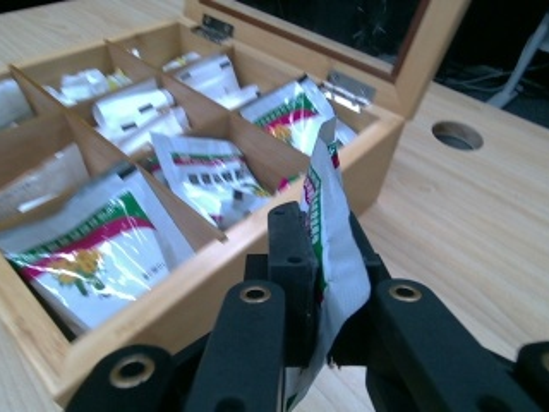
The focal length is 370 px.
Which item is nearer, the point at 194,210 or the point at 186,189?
the point at 194,210

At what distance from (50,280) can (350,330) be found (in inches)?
5.45

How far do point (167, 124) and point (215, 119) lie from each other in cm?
4.3

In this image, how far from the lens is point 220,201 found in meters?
0.19

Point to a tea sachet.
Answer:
[330,232]

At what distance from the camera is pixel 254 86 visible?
300 millimetres

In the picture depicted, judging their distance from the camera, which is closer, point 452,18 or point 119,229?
point 119,229

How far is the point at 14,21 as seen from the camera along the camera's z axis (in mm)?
481

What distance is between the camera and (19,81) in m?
0.25

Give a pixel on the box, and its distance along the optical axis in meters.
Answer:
(172, 309), 0.141 meters

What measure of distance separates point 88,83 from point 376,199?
23.0 cm

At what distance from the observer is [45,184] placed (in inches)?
8.62

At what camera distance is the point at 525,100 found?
5.842 feet

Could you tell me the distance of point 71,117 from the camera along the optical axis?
21.8cm

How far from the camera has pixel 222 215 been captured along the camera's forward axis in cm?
18.5

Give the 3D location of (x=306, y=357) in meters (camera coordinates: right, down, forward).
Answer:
(0.007, 0.032, 0.079)

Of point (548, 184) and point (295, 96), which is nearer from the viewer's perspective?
point (295, 96)

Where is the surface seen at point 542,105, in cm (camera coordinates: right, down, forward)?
(128.3, -47.9, 175.6)

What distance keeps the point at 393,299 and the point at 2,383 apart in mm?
208
